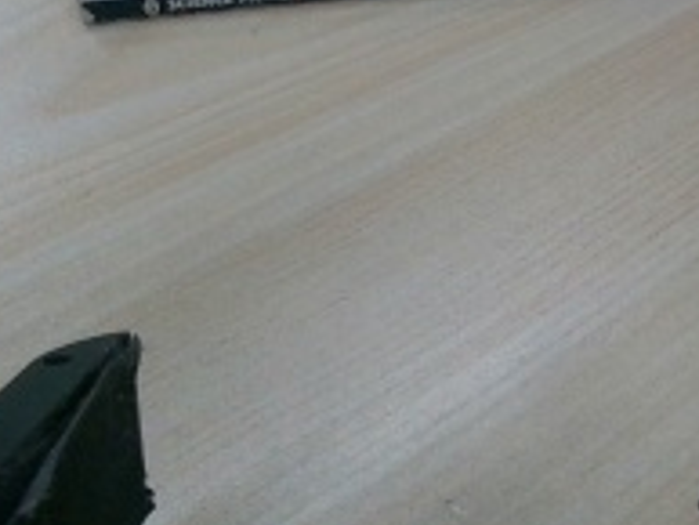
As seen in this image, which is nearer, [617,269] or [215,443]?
[215,443]

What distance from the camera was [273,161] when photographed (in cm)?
16.6

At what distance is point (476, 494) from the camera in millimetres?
127

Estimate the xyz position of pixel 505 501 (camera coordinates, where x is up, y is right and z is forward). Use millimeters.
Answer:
(-39, 26, 126)

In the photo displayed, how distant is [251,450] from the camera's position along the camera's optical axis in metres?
0.130

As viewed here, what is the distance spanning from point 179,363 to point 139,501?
1.59 inches

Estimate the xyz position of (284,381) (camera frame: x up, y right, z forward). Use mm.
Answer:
(-21, -11, 137)

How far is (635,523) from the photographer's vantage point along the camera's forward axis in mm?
125

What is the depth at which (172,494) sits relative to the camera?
12.5 cm

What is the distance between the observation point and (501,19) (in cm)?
19.4

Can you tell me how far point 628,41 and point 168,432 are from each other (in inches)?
5.50

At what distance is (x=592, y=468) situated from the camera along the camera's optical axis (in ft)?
0.427

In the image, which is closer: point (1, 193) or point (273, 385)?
point (273, 385)

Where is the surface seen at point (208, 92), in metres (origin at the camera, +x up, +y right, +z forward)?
(0.037, -0.031, 0.176)

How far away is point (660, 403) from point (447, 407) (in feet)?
0.127

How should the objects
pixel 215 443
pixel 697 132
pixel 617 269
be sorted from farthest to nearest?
1. pixel 697 132
2. pixel 617 269
3. pixel 215 443

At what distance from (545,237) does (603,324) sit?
0.071 ft

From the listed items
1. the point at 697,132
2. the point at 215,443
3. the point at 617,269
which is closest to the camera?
the point at 215,443

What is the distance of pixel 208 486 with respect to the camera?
0.413 ft

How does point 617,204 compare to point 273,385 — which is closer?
point 273,385

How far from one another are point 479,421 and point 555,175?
0.196 feet

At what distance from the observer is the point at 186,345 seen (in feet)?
0.461

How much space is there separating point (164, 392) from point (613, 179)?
101 millimetres
